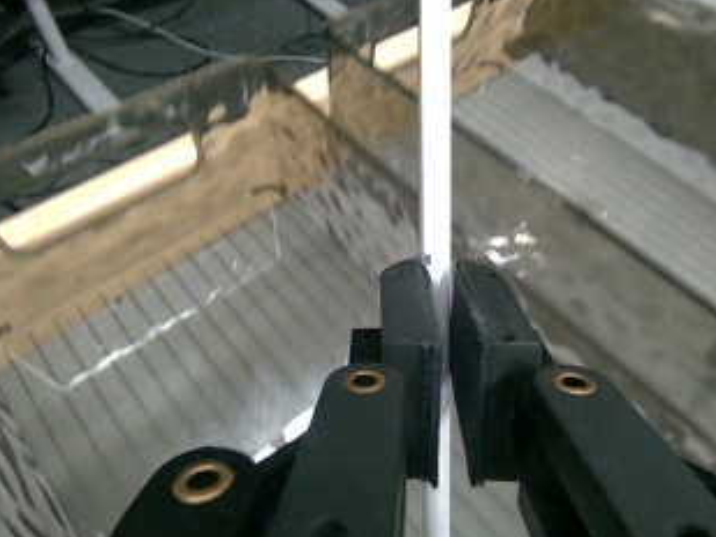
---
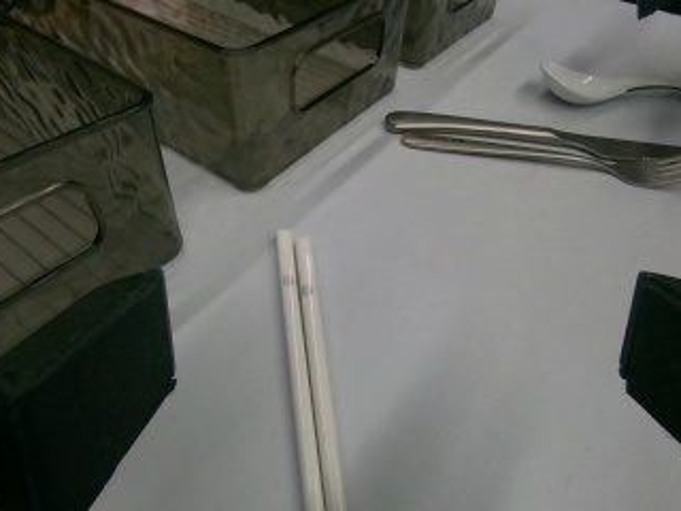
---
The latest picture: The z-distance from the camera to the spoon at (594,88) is 32.2 cm.
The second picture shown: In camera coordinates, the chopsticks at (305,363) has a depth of 18.6 cm.
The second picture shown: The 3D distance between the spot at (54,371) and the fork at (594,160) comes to 30.5 cm.
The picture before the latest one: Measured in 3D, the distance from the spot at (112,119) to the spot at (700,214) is 29.7 cm.
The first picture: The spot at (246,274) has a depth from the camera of 24.2 cm.
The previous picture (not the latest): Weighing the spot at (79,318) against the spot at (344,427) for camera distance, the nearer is the spot at (344,427).
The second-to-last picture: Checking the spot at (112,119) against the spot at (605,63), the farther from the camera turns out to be the spot at (605,63).
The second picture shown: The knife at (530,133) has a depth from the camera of 29.1 cm.
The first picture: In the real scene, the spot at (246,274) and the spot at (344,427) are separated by 18.7 cm, point to point.
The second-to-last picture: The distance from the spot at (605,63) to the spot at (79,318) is 32.6 cm.
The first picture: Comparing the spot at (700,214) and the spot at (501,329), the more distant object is the spot at (700,214).
